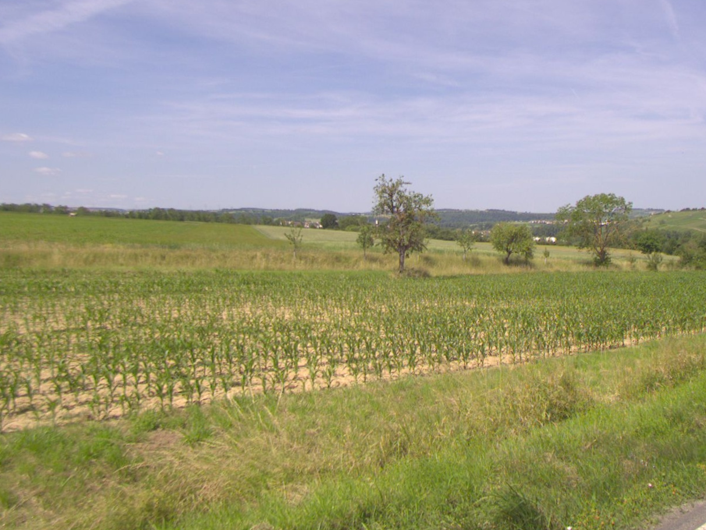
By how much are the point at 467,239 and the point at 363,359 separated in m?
56.1

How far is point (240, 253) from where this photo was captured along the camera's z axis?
4664cm

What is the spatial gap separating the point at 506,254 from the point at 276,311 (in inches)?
2396

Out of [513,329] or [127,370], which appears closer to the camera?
[127,370]

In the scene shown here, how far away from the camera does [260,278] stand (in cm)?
2895

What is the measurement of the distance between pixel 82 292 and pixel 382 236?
20148mm

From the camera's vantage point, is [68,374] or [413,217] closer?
[68,374]

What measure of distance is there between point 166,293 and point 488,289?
47.8 feet

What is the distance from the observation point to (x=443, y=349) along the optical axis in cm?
1145

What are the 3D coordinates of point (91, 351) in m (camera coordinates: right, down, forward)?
(-4.34, 1.39, 10.19)

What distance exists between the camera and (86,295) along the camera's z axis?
17982 mm

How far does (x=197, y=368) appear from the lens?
1010cm

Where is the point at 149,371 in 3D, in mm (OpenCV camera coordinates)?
(-3257, 1665, 9766)

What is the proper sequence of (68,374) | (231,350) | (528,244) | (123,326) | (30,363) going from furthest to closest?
(528,244) → (123,326) → (231,350) → (30,363) → (68,374)

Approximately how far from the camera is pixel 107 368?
9283mm

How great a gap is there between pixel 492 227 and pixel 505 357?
6251 centimetres

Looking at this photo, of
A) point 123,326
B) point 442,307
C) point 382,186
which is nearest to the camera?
point 123,326

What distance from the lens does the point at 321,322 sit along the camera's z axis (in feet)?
47.3

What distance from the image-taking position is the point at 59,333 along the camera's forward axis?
13.0 m

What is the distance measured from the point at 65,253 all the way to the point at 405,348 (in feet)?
102

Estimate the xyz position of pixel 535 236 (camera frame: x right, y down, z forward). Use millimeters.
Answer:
(22854, -3421, 70258)

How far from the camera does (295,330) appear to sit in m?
12.4
